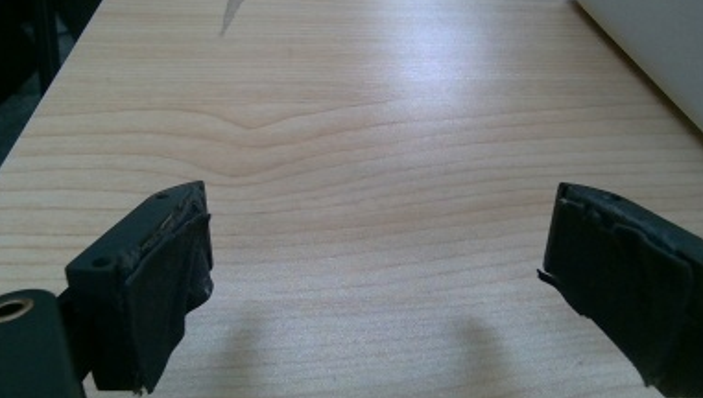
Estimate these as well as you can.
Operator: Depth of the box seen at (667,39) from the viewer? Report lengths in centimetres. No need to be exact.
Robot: 18 centimetres
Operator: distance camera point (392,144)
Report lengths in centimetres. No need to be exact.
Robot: 16 centimetres
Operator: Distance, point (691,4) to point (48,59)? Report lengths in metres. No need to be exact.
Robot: 1.20 metres
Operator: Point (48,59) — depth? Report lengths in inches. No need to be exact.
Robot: 37 inches
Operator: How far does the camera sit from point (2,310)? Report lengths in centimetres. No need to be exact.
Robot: 6 centimetres
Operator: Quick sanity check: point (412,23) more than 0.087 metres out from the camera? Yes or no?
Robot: yes
